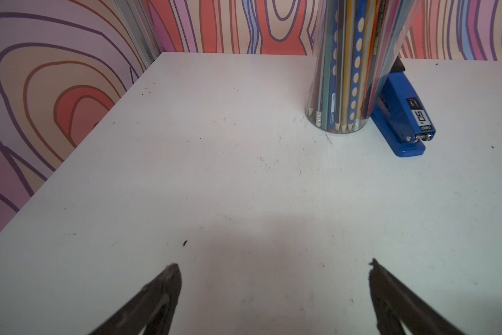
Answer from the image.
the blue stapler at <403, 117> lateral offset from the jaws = 14.3 cm right.
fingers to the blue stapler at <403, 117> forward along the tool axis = 14.6 cm.
